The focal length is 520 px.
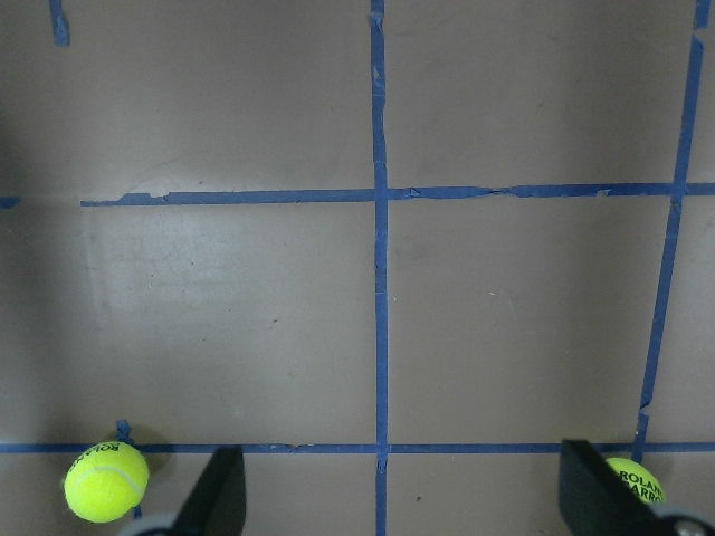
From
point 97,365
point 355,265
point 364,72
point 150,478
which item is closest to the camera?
point 364,72

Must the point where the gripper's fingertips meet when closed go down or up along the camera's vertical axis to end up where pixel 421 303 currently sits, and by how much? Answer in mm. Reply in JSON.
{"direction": "up", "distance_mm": 27}

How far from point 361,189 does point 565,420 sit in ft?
0.930

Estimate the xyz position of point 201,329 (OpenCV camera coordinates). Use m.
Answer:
(-0.145, 0.058, 0.459)

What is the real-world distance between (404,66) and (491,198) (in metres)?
0.124

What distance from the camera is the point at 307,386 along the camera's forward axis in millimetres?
472

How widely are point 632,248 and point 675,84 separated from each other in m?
0.131

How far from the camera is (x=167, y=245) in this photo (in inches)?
17.27

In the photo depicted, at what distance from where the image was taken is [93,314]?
18.03 inches

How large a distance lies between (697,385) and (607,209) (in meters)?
0.189

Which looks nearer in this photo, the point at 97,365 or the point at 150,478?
the point at 97,365

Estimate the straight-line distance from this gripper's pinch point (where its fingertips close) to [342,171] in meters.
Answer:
0.293

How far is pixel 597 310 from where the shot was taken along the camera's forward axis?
0.445 metres

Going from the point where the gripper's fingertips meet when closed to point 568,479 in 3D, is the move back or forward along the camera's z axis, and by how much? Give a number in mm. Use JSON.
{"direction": "back", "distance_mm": 19}

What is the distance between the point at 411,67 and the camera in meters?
0.395

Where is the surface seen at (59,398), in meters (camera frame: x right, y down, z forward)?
(-0.285, 0.125, 0.482)

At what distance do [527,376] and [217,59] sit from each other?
373 millimetres

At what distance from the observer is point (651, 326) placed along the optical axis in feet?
1.470

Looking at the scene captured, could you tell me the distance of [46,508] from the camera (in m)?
0.518

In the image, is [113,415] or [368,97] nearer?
[368,97]

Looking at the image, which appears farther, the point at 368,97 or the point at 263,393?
the point at 263,393

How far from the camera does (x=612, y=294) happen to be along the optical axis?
1.445 feet

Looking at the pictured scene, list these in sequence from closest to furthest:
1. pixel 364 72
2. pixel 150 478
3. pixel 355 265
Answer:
pixel 364 72, pixel 355 265, pixel 150 478

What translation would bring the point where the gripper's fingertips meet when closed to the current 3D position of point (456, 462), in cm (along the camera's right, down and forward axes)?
(7.7, 12.8, 33.0)

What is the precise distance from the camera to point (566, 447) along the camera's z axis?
14.2 cm

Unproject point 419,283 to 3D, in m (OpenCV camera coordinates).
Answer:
(0.047, 0.016, 0.442)

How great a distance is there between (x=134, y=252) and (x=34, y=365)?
0.500ft
